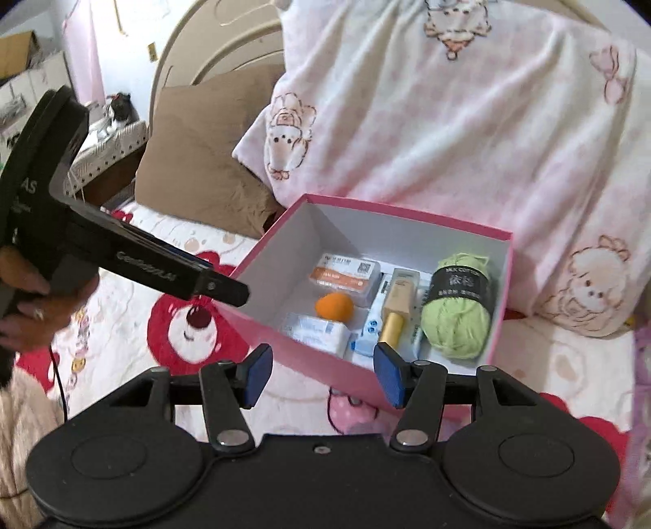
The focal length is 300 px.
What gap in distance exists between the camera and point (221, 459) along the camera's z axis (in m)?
0.051

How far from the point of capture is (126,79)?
102.5 centimetres

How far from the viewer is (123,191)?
2.885 ft

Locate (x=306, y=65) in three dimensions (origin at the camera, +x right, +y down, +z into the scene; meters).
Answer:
(-0.022, -0.299, 0.340)

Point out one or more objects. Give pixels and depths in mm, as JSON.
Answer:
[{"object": "yarn", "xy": [455, 313], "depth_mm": 288}, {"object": "box", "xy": [406, 215], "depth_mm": 352}]

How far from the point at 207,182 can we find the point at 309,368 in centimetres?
43.7

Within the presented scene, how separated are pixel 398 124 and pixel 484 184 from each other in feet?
0.422

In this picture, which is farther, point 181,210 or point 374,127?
point 181,210

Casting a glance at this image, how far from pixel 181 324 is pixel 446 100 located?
488 mm

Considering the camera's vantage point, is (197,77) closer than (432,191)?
No

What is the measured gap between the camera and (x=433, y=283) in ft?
1.088

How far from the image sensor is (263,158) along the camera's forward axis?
467mm

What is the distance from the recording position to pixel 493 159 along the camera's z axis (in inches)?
11.30

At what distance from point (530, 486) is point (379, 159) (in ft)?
1.285

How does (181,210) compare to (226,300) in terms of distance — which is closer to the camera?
(226,300)

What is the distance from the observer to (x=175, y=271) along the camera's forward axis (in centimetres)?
14.9

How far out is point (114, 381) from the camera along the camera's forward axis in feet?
1.251

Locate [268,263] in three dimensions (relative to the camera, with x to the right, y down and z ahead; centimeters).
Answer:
(-7.0, -2.5, 38.9)
